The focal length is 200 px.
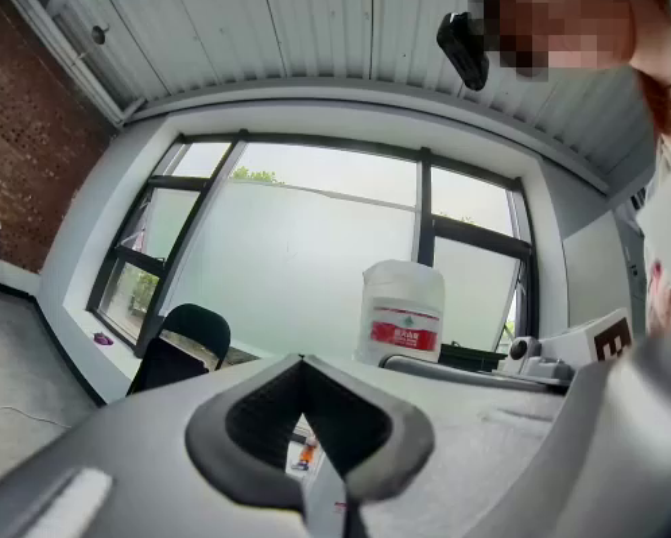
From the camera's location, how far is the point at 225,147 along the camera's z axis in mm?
1613

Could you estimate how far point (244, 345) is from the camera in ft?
3.716

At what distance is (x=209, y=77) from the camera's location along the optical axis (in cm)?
118.6

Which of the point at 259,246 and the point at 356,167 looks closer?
the point at 259,246

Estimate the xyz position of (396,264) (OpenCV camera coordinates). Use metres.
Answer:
(0.193, -0.012, 0.640)

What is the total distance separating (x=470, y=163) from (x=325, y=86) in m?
1.291

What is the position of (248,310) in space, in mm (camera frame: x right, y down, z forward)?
(-537, 270, 1188)

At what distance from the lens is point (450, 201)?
1399mm

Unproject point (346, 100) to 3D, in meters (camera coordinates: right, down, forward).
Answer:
(0.130, -1.245, 1.251)

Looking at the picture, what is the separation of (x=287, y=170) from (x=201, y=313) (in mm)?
1226

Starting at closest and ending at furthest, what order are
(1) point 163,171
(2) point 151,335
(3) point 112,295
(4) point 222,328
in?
(4) point 222,328, (2) point 151,335, (3) point 112,295, (1) point 163,171

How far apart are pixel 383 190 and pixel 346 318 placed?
92.9cm

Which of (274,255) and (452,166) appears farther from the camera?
(452,166)

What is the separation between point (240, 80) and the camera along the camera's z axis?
1246 mm

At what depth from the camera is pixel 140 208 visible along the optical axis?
136.1cm

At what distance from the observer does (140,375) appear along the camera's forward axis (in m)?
0.699

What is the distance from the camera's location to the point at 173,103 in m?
1.259

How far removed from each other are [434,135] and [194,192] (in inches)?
79.02

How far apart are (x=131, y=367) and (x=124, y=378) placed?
0.102m

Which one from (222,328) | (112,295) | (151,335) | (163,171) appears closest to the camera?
(222,328)

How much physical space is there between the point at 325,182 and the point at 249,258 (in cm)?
78.3

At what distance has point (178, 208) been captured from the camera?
1.454m

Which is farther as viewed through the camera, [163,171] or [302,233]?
[163,171]
